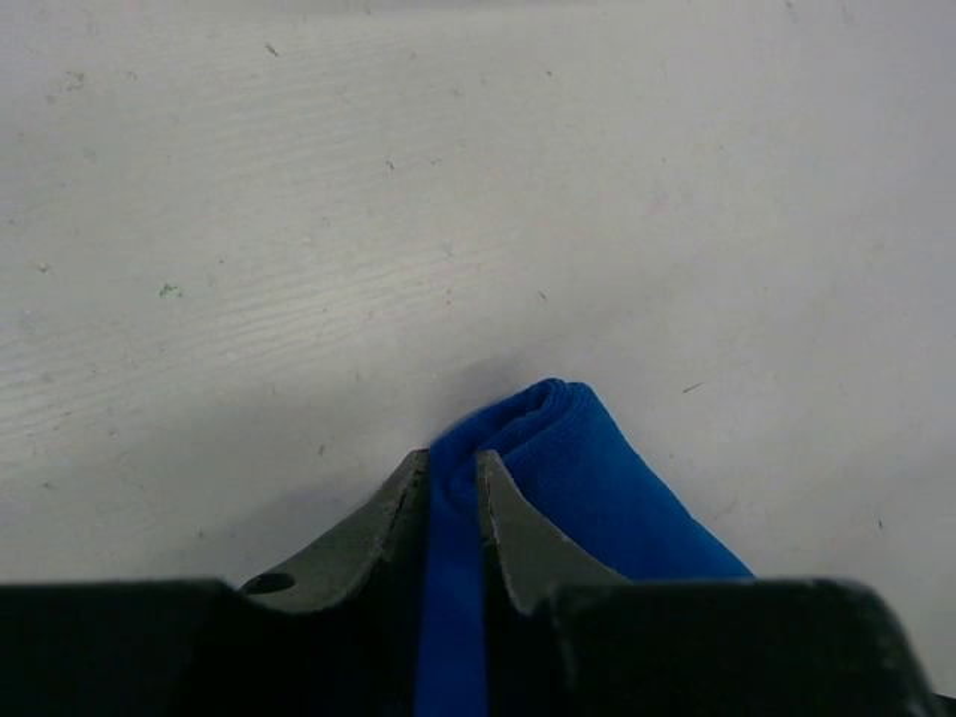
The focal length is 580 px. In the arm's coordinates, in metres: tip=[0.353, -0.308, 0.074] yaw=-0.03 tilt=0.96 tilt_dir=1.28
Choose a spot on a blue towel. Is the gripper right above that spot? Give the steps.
Blue towel: at (572, 463)
Spot straight below the gripper: (400, 444)
Gap right in the picture ~ 0.061 m
Gap up in the picture ~ -0.007 m
Picture right, in the arm's axes = (cos(yaw), sin(yaw)) = (cos(-0.03), sin(-0.03)) = (1.000, -0.030)
Picture up, in the arm's axes = (-sin(yaw), cos(yaw)) = (0.030, 1.000)
Move = gap right * picture right + gap up * picture up = 0.061 * (1.000, -0.030) + (-0.007) * (0.030, 1.000) = (0.061, -0.009) m
Goal = tip + move = (0.353, -0.308) + (0.061, -0.009) = (0.414, -0.317) m
Distance to move = sqrt(0.061**2 + (-0.009)**2) = 0.062 m
Lined up (within 0.02 m)? 0.062 >= 0.02, so no
